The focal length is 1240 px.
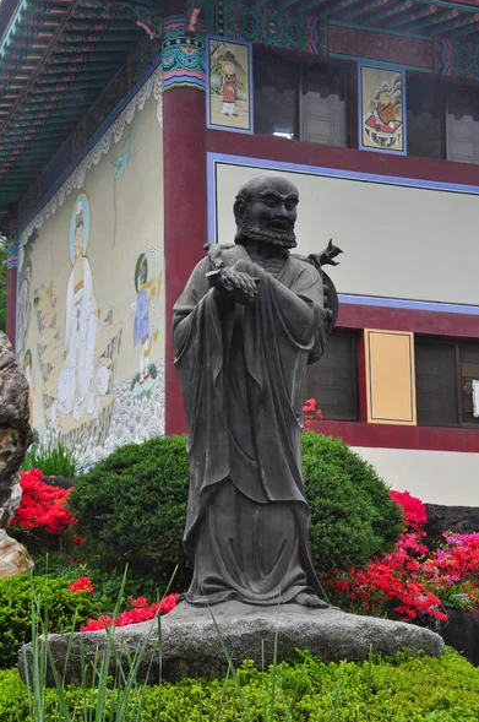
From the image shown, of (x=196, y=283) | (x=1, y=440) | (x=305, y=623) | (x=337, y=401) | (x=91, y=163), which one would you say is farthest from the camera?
(x=91, y=163)

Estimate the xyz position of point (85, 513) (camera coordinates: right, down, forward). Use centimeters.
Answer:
(-122, 120, 984)

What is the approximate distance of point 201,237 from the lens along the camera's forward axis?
48.4 feet

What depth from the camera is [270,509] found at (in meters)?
6.00

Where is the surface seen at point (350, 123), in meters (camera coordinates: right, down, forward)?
(1.44, -3.07, 16.05)

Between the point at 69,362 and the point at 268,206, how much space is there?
12.9m

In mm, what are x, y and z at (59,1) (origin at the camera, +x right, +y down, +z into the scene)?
(-2194, -4373, 15166)

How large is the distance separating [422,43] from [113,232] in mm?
4890

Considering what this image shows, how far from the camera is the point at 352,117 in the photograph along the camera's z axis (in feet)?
52.7

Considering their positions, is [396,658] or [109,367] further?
[109,367]

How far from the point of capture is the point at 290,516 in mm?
6030

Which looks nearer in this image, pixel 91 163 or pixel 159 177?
pixel 159 177

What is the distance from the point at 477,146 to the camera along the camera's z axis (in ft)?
54.9

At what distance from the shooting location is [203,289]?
6399 mm

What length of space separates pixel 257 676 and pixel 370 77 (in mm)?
12195

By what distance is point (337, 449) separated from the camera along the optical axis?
10545 mm

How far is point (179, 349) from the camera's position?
20.6ft

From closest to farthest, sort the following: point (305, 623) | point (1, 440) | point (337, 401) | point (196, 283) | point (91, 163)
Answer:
point (305, 623), point (196, 283), point (1, 440), point (337, 401), point (91, 163)

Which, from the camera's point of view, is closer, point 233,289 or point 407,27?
point 233,289

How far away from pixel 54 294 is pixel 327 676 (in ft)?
50.8

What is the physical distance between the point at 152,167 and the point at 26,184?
688 cm

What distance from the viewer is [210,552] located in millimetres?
5979

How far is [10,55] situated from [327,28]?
4295 mm
